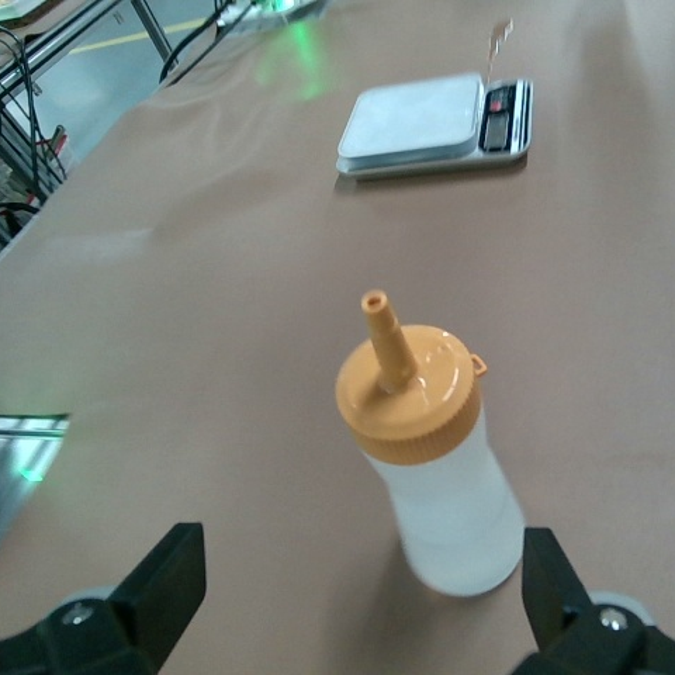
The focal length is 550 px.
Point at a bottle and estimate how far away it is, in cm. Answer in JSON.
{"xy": [408, 397], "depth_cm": 19.3}
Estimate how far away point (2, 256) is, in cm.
66.6
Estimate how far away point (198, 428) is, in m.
0.416
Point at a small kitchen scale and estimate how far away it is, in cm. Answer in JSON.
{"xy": [452, 123], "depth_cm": 55.1}
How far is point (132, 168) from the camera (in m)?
0.743
